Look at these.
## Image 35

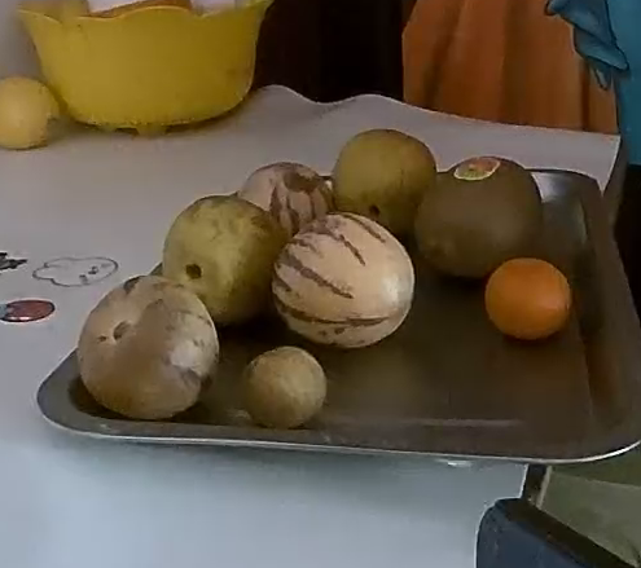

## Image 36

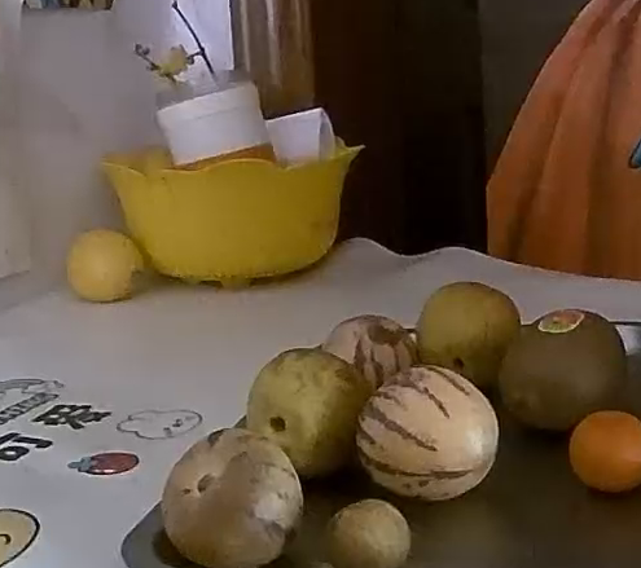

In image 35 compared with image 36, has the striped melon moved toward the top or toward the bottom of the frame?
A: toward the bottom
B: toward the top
B
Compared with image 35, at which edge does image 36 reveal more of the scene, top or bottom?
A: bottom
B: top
B
